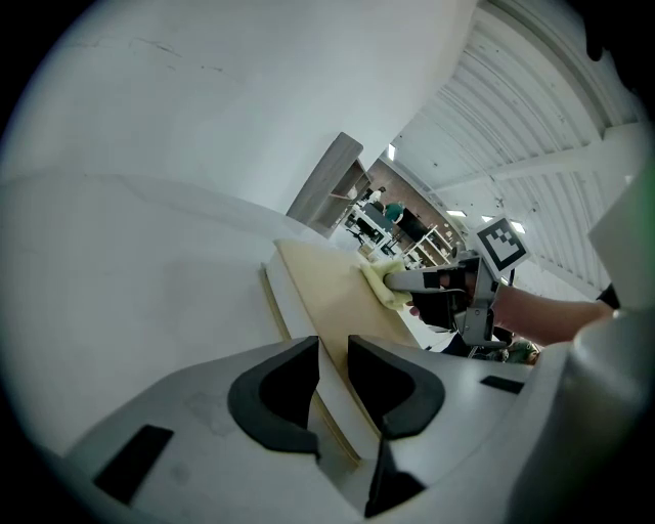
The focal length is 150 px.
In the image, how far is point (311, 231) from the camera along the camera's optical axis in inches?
12.74

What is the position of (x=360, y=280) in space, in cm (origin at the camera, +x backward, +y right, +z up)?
(-20.3, 4.3, -2.7)

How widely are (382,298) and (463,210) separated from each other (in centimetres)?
493.1

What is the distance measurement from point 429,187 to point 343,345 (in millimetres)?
4993

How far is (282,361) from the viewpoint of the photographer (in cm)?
7.0

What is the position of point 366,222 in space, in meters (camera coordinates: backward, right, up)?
(-3.420, 0.876, 0.880)

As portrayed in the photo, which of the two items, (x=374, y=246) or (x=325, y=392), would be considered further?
(x=374, y=246)

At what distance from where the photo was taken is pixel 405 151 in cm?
326.9

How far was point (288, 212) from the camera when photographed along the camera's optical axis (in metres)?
0.802

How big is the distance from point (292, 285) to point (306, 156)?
24.44 inches

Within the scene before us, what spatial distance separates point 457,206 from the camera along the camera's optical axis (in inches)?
133.02

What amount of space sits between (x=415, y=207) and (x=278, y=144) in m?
4.477

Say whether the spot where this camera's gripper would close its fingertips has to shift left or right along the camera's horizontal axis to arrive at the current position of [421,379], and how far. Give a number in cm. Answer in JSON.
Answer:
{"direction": "right", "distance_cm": 3.1}

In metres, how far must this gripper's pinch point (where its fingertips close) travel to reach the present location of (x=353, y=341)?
0.015

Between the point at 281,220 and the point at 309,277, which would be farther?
the point at 281,220

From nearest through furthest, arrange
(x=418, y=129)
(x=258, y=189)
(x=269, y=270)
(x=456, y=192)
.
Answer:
(x=269, y=270) → (x=258, y=189) → (x=418, y=129) → (x=456, y=192)

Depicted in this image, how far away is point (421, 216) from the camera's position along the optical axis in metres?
3.893

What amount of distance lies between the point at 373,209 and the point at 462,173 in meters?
2.068

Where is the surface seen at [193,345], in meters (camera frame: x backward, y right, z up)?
(-0.082, -0.097, -0.061)

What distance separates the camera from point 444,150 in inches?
86.20

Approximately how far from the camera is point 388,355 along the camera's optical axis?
0.074 meters

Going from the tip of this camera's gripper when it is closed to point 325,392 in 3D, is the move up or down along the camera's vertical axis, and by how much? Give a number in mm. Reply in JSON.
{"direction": "down", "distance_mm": 51}

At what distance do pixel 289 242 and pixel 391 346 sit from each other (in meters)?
0.135

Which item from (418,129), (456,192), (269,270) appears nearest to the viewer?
(269,270)

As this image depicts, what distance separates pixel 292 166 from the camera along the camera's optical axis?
54.1 centimetres

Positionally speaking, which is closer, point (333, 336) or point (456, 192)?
point (333, 336)

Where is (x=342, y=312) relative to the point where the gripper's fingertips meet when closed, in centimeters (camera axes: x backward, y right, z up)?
(-3.4, 0.5, 0.4)
